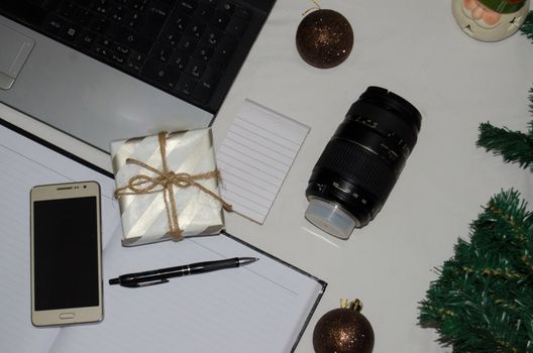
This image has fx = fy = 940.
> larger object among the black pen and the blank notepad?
The black pen.
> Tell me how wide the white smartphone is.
Approx. 6.9 cm.
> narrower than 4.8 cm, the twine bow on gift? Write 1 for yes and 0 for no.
0
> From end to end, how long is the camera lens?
Approx. 14.6 cm.
